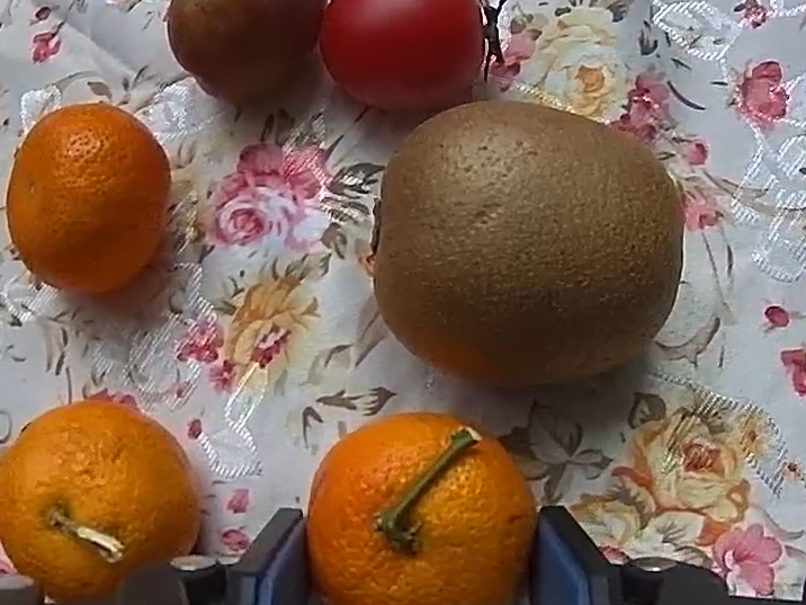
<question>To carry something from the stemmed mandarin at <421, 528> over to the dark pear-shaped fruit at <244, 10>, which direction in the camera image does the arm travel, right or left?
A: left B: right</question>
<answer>A</answer>
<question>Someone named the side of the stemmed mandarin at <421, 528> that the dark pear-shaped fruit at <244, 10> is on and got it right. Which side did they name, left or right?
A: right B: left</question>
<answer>B</answer>
